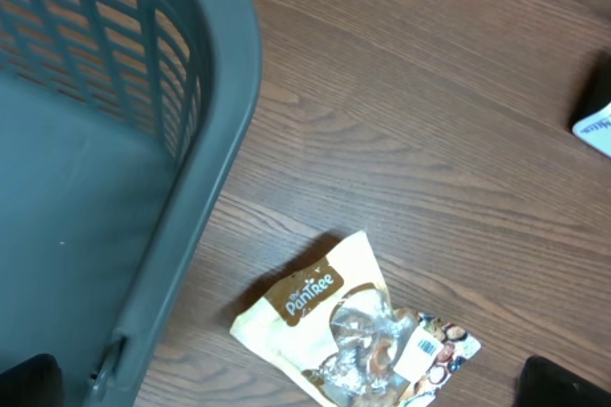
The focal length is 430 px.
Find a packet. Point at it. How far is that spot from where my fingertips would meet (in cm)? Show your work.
Where the fingertips would meet: at (279, 380), depth ~ 9.5 cm
Packet: at (368, 354), depth ~ 41.6 cm
Ahead = object depth - fingertip depth = 41.6 - 9.5 = 32.1 cm
Right of the fingertips ~ 8.2 cm
Down from the fingertips ~ 8.8 cm
Straight-line distance = sqrt(ahead**2 + right**2 + down**2) = sqrt(32.1**2 + 8.2**2 + 8.8**2) = 34.3 cm
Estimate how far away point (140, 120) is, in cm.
36.9
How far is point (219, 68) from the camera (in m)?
0.156
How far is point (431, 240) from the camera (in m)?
0.467
